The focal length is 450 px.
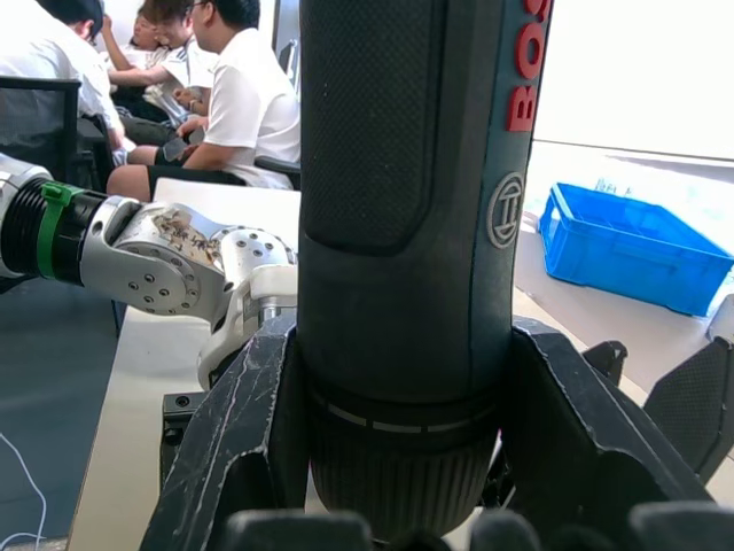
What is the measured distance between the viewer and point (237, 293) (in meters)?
0.217

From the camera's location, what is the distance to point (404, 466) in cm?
7.5

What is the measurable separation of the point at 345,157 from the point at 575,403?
0.046 meters

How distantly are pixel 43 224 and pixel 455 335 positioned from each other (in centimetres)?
27.7

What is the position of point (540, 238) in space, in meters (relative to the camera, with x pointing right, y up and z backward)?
(0.296, 0.058, -0.762)

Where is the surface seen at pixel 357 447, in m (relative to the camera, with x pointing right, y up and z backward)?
(-0.002, -0.030, -0.076)

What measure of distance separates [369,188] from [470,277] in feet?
0.063

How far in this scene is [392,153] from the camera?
2.32 inches

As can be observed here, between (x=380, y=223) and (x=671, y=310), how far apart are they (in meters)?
0.628

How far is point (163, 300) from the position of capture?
0.917 ft

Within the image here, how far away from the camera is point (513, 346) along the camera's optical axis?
0.257 ft

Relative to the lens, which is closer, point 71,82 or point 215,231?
point 215,231

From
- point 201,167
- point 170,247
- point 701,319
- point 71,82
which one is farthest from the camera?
point 201,167

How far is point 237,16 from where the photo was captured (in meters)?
1.380

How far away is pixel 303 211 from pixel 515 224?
3.2 centimetres

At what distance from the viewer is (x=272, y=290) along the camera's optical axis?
19.9cm

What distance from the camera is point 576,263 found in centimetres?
56.4

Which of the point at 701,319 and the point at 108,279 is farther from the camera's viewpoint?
the point at 701,319

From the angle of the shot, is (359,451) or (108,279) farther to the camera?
(108,279)

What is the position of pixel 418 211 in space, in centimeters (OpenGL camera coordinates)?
(0.7, 0.8, -6.0)

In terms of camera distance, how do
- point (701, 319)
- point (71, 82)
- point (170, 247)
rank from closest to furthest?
point (170, 247), point (701, 319), point (71, 82)

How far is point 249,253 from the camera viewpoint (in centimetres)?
27.9
